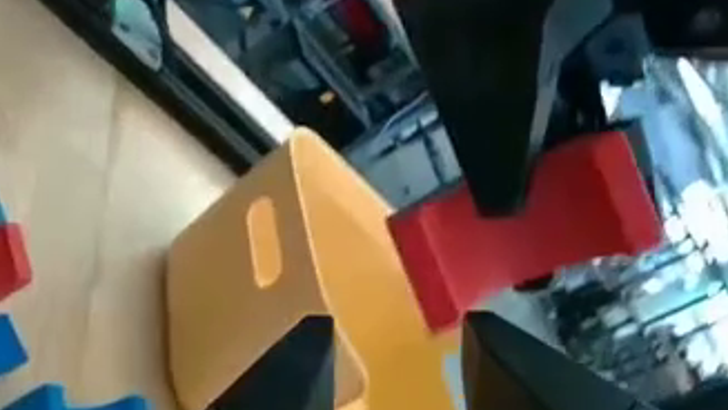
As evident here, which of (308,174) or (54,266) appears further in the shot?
(308,174)

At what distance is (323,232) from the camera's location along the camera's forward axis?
56.3 centimetres

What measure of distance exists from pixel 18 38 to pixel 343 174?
23.4 cm

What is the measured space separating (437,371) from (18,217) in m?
0.36

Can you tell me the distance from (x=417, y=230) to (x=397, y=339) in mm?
462

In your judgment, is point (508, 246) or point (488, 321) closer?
point (488, 321)

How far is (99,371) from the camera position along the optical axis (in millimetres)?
367

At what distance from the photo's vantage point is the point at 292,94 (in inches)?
98.45

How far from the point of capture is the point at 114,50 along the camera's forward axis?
530 millimetres

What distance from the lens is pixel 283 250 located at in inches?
14.91

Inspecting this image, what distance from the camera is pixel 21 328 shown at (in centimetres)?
33.3

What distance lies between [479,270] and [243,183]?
27.2 cm

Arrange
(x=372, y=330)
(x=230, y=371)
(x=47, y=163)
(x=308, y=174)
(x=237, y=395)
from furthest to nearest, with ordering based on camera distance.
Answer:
(x=372, y=330) > (x=308, y=174) > (x=47, y=163) > (x=230, y=371) > (x=237, y=395)

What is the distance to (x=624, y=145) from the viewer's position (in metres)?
0.18

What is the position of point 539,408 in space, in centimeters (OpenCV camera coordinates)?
(1.8, 2.1, 7.5)

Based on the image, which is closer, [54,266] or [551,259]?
[551,259]

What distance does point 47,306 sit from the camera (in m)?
0.36

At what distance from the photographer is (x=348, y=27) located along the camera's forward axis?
3533 millimetres

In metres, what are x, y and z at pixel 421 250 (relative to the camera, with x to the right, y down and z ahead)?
(0.014, 0.012, 0.185)

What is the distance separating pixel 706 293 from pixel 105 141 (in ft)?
15.53

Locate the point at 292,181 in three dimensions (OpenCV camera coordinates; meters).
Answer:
(-0.041, -0.013, 0.407)

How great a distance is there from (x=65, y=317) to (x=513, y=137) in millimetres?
269

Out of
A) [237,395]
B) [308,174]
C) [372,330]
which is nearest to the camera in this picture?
[237,395]
